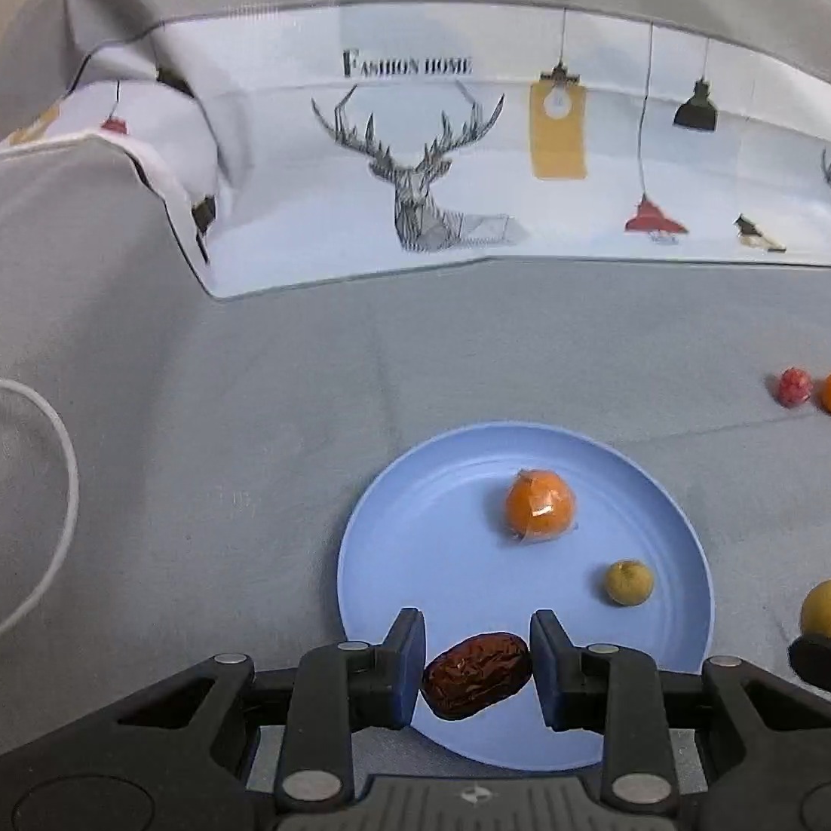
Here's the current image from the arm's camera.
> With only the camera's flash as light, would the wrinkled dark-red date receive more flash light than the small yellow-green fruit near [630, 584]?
yes
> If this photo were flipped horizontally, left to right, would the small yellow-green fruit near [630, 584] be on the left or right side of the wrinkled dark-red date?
left
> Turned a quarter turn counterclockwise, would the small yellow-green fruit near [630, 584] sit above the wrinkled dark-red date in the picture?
yes
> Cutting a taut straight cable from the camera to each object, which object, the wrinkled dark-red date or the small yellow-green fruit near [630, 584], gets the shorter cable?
the wrinkled dark-red date
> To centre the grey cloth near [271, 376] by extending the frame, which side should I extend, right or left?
left
